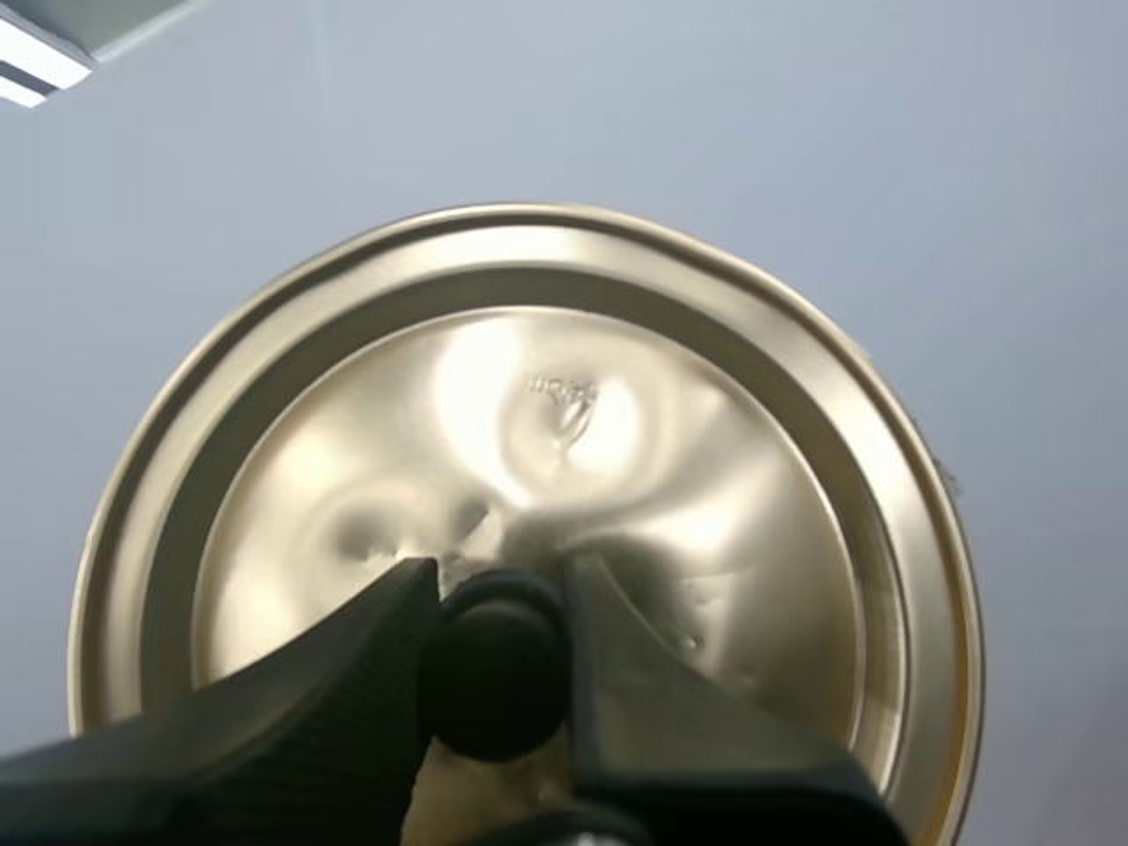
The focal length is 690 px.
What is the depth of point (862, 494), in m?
0.133
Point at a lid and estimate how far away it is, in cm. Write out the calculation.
Location: (490, 386)
Opposite edges: (132, 442), (965, 553)
Apparent size = sqrt((965 - 132)**2 + (553 - 442)**2) = 840 px
Actual size ~ 16.4 cm
Depth = focal length * actual size / apparent size = 690 * 16.4 / 840 = 13.5 cm
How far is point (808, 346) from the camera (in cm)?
13.3
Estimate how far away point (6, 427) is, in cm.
28.6
